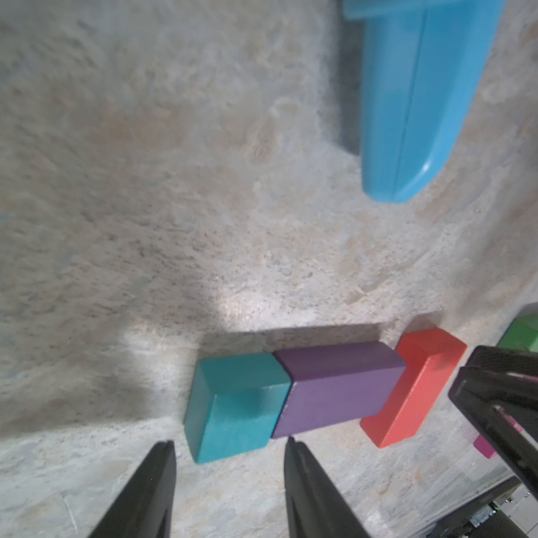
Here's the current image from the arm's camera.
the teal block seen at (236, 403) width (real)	0.033 m
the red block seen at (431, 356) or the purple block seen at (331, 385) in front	the purple block
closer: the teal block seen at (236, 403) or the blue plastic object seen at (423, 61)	the blue plastic object
